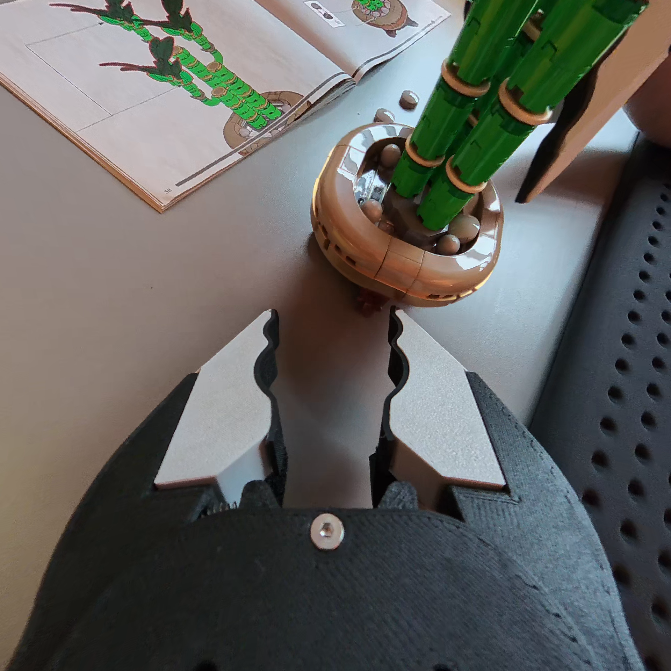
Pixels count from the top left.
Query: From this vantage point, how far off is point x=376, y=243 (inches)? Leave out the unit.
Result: 4.7
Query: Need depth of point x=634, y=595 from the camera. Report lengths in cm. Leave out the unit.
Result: 12.8
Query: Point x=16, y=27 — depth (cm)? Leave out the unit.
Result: 17.8
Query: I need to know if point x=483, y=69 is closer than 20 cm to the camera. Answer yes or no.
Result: yes
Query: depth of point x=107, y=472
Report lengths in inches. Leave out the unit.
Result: 2.5
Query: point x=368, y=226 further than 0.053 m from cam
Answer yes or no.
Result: yes
